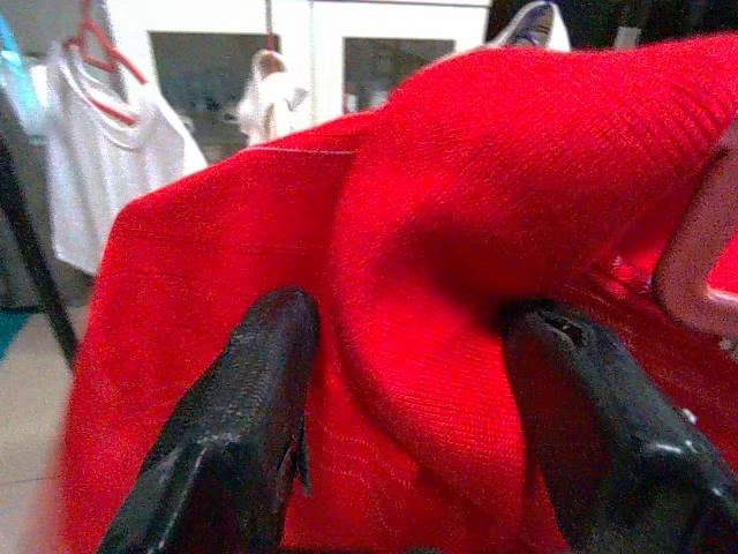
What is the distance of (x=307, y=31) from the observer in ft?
2.756

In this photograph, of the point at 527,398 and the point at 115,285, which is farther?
the point at 115,285

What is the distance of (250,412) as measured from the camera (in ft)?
0.202

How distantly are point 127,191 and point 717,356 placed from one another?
2.003ft

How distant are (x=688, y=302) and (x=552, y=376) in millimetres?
33

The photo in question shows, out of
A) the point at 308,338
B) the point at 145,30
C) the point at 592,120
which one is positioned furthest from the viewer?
the point at 145,30

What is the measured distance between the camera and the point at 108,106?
0.534 metres

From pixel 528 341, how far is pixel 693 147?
40 mm

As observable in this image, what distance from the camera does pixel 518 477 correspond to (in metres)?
0.085

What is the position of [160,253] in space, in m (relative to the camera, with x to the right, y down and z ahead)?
(-0.055, -0.006, 0.120)

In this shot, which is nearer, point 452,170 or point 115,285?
point 452,170

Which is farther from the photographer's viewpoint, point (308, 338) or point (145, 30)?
point (145, 30)

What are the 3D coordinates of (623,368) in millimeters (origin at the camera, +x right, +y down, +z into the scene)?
(37, 14, 69)

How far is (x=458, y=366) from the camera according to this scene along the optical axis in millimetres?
93

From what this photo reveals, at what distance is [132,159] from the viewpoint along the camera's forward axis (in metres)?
0.540

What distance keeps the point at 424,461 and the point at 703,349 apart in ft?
0.199

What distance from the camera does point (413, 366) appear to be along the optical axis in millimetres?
91

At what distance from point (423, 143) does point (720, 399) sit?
0.257 ft

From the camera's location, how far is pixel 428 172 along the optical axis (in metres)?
0.081

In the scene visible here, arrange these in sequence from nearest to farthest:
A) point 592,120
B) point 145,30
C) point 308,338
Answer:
point 592,120, point 308,338, point 145,30

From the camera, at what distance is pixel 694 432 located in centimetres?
6.1

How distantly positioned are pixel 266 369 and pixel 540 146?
5.4 cm

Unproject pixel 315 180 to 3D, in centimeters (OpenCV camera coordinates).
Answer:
(-1.3, -2.2, 10.7)
